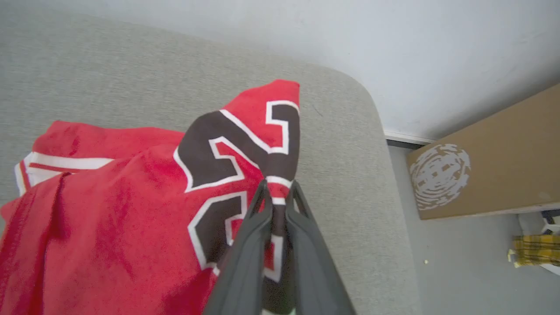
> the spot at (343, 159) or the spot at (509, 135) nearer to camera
The spot at (343, 159).
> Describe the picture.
A dark gripper is at a red garment with black and white markings on a grey surface, with a pale wall behind and a brown box on the floor to the right.
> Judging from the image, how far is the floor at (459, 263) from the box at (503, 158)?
403 millimetres.
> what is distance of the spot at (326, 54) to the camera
439 millimetres.
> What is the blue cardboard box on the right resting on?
The box is brown, not blue; it's on the grey floor.
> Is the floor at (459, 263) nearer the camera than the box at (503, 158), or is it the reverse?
The box.
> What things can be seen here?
Red garment, gripper, grey surface, cardboard box, wall, floor, yellow item
